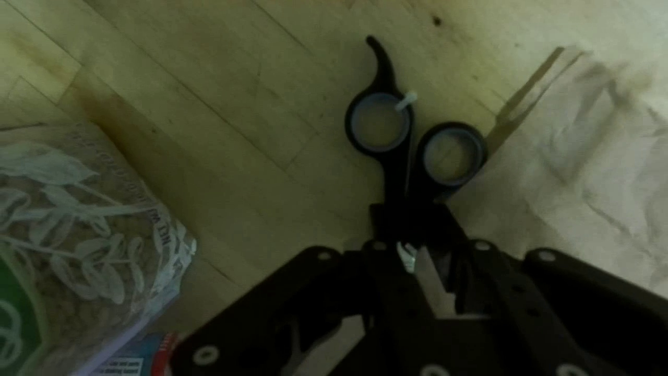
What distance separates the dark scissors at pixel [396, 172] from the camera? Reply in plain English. 163 mm or so.
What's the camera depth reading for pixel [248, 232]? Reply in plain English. Estimated at 180 mm.
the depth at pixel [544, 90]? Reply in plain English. The depth is 156 mm.
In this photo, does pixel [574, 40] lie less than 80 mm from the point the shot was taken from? no
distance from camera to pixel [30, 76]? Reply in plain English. The camera is 173 mm from pixel [30, 76].
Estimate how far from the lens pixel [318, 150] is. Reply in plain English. Looks like 169 mm.
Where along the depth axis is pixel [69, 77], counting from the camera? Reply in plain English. Roughly 172 mm from the viewpoint.
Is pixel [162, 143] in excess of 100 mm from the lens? yes
